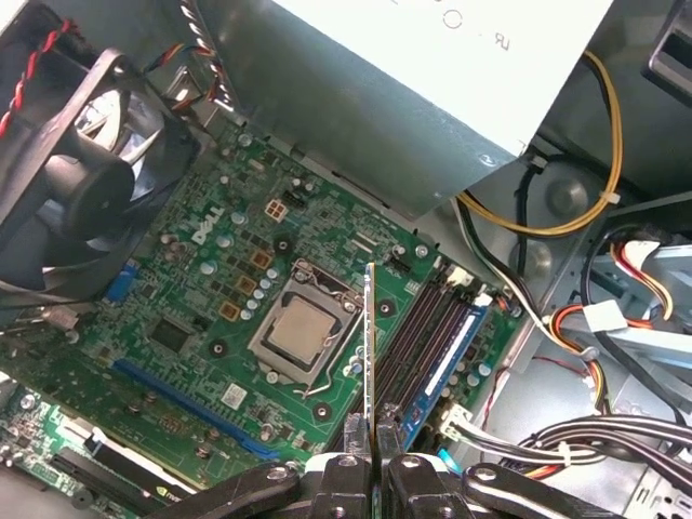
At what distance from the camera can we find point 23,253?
0.496 ft

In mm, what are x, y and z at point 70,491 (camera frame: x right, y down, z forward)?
(-164, 135, 253)

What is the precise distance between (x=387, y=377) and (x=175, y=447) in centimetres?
12.5

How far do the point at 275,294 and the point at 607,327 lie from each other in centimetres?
18.1

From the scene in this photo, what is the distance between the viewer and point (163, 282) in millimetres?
263

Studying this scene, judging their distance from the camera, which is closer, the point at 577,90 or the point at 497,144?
the point at 497,144

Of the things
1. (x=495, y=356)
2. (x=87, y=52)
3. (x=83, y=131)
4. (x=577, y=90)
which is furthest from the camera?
(x=495, y=356)

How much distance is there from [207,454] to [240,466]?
2.1 cm

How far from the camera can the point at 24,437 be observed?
25.3 centimetres

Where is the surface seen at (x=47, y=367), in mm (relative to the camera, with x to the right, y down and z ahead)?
(-145, 50, 206)

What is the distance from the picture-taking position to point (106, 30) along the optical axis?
0.160 meters

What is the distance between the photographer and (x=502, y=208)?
292 mm

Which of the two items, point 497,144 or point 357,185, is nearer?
point 497,144

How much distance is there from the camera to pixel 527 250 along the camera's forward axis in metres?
0.292

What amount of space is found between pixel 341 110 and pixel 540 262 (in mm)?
186

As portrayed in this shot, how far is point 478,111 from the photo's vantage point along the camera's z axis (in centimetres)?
13.5

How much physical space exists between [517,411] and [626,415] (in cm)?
8.1

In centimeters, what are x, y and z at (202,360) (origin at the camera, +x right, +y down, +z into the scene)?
(-8.7, 5.9, 26.3)

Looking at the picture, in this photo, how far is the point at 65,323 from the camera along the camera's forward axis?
23.5 centimetres

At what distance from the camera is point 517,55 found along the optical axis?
0.136m

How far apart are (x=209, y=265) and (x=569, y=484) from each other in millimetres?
287

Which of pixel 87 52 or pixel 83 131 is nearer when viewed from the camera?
pixel 87 52

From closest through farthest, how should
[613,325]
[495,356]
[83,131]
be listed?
[83,131] < [613,325] < [495,356]
